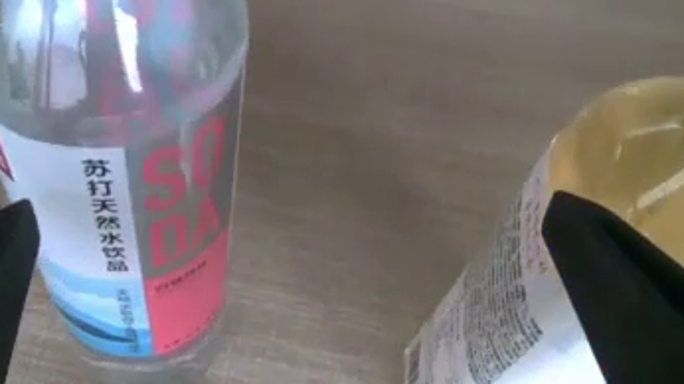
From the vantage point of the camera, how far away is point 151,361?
20.3cm

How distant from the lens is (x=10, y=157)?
130 mm

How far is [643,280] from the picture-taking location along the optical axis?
0.345ft

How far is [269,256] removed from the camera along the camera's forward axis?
270 mm

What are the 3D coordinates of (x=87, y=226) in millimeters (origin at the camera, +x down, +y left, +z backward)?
(8, 60, -145)

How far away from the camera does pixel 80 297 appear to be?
0.556 ft

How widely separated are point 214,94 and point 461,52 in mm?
248

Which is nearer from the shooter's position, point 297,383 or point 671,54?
point 297,383

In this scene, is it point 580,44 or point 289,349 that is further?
point 580,44

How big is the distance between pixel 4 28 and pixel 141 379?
0.14 meters

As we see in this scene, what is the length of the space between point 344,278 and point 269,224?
4.0cm

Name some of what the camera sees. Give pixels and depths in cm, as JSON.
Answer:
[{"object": "yellow-drink bottle", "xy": [520, 337], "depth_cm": 17.0}]

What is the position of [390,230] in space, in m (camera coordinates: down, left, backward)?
(0.017, -0.020, -0.290)

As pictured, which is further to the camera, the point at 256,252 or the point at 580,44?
the point at 580,44

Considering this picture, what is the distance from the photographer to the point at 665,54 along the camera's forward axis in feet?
1.30

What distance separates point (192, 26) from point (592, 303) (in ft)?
0.29

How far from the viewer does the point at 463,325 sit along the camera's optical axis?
203mm

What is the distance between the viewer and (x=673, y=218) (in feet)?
0.46
